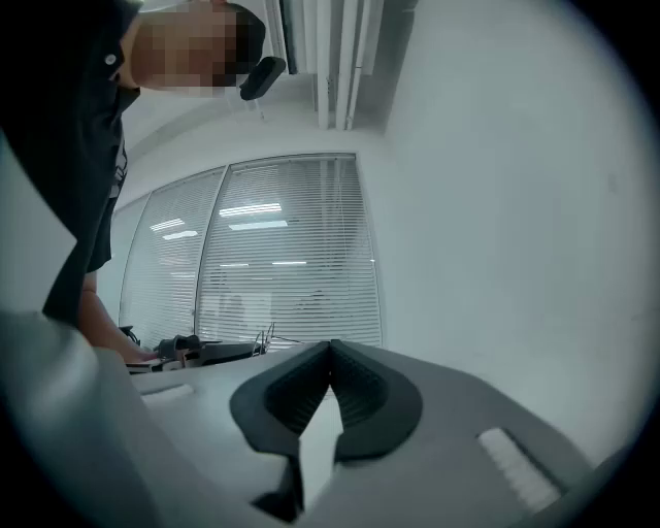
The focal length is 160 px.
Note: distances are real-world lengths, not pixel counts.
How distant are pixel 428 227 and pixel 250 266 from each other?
1013 mm

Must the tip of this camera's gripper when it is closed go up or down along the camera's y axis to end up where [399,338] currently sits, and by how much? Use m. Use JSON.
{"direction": "down", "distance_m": 0.331}

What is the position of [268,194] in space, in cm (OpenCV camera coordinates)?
(-44.4, -48.8, 103.3)

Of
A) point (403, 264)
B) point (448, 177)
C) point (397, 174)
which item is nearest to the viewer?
point (448, 177)

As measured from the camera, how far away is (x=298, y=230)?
3.045ft

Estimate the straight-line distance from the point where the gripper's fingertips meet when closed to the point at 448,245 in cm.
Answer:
71.8

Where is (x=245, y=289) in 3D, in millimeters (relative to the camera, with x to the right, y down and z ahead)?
(-475, 156, 811)

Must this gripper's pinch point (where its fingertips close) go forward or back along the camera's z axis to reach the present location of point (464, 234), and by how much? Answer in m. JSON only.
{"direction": "forward", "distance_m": 0.379}

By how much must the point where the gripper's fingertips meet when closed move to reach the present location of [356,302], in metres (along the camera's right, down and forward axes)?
(0.144, 0.160, 0.683)

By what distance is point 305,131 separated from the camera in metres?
1.234

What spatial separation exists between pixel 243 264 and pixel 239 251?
0.328ft

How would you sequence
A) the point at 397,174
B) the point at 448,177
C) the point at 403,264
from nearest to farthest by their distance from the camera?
1. the point at 448,177
2. the point at 403,264
3. the point at 397,174

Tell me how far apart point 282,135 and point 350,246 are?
4.294 feet

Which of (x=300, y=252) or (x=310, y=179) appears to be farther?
(x=310, y=179)

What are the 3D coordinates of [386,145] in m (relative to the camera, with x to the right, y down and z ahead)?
(0.502, -1.038, 1.161)

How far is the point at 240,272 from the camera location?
842 mm

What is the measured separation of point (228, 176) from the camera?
111.6 centimetres

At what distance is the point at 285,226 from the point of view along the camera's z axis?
3.081 feet

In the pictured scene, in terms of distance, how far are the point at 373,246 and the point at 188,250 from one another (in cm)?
128.3

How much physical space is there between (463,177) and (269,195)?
1127mm

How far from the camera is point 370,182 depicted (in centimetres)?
101.1

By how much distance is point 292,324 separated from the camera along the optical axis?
29.65 inches

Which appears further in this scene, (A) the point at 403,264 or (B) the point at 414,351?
(A) the point at 403,264

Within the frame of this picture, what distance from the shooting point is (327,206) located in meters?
0.986

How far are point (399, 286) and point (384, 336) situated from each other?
272 mm

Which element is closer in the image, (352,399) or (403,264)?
(352,399)

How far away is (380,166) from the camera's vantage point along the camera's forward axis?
3.489 ft
